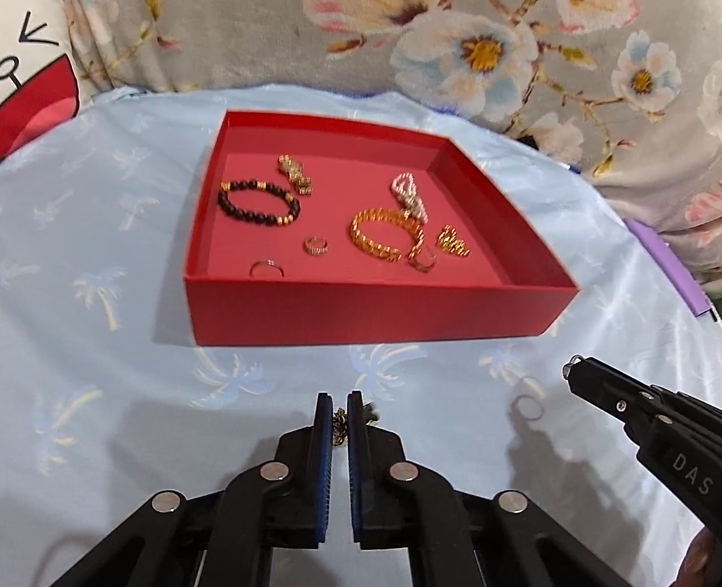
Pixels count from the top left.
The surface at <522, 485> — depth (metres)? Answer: Approximately 0.154 metres.
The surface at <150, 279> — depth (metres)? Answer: Approximately 0.189 metres.
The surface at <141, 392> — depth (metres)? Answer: Approximately 0.139 metres.
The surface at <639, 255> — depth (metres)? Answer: Approximately 0.459 metres.
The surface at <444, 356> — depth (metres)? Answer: Approximately 0.205 metres.
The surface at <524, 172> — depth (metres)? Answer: Approximately 0.433 metres.
